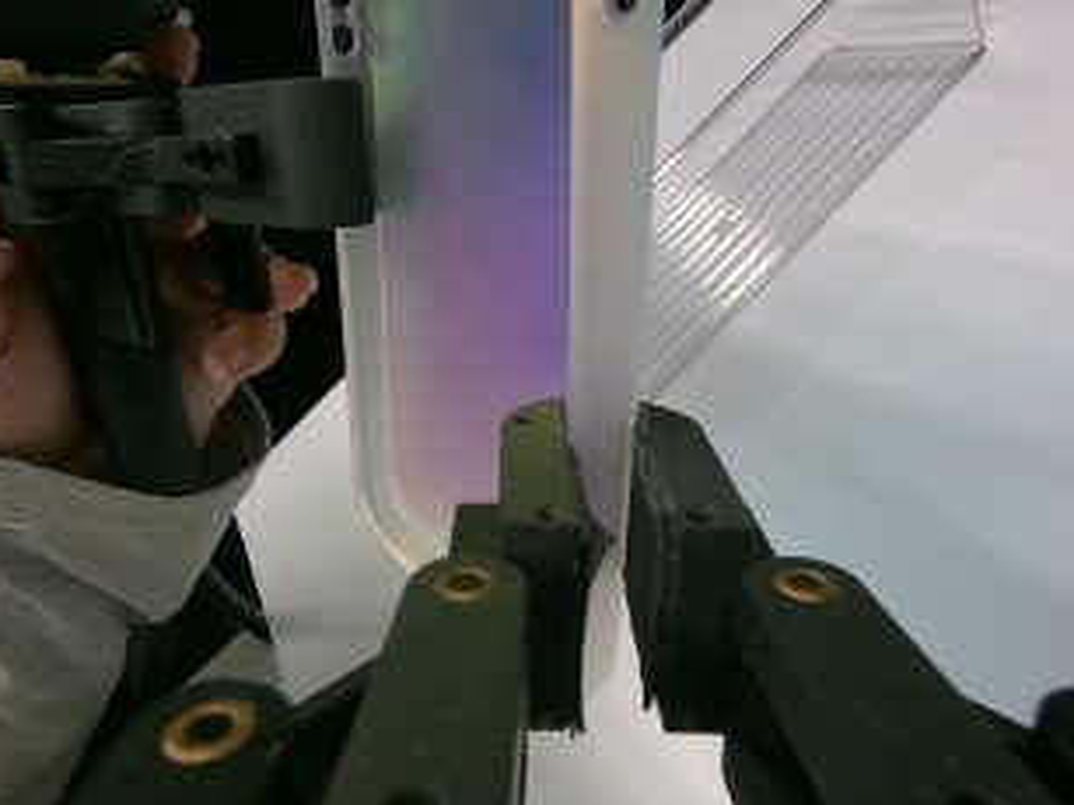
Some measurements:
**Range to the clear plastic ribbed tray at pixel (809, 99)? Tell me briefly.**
0.381 metres or so.

